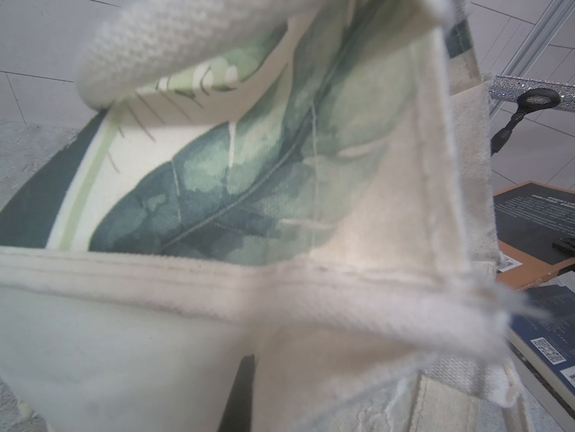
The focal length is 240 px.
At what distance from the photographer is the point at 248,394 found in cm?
6.1

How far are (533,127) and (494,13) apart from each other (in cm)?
28.7

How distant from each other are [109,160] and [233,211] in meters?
0.049

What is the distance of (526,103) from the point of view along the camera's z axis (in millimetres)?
536

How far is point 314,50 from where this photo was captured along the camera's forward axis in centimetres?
6.3

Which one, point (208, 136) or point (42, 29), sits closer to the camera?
point (208, 136)

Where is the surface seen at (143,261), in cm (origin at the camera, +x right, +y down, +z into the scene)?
(-4.5, 1.3, 7.0)

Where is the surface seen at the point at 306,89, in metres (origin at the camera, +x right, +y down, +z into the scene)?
(0.005, -0.031, 0.066)

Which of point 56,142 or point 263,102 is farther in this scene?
point 56,142

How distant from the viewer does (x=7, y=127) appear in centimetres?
37.1

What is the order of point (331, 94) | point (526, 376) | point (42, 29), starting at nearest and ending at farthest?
point (331, 94), point (526, 376), point (42, 29)

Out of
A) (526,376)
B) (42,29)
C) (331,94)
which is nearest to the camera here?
(331,94)

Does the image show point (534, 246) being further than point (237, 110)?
Yes

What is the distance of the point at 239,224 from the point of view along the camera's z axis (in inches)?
2.88

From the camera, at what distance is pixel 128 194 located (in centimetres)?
7.8

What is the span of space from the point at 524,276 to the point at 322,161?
1.403ft

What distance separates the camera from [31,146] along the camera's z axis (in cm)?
34.9

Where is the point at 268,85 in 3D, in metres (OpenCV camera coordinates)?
(-0.006, -0.036, 0.072)

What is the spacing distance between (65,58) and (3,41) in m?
0.085

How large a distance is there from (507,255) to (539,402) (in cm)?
17.7

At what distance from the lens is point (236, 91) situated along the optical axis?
0.075m

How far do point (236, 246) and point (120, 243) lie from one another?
0.138 feet

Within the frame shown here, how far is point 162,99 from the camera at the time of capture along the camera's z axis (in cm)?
7.6
